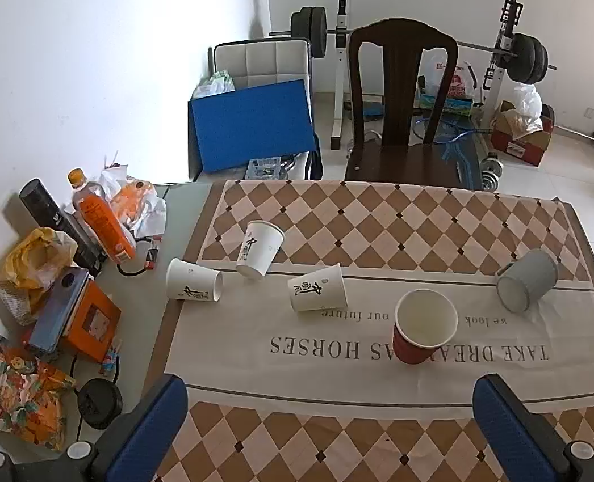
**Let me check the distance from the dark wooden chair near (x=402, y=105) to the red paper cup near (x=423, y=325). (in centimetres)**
107.4cm

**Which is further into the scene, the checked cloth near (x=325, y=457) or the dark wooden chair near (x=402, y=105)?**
the dark wooden chair

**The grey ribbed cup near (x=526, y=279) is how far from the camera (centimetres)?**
49.1cm

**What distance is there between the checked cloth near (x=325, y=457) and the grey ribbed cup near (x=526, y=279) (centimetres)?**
43.3cm

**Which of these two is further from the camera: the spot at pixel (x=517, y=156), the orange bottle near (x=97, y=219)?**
the spot at pixel (x=517, y=156)

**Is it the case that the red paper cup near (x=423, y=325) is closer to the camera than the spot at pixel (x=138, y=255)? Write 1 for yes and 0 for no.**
1

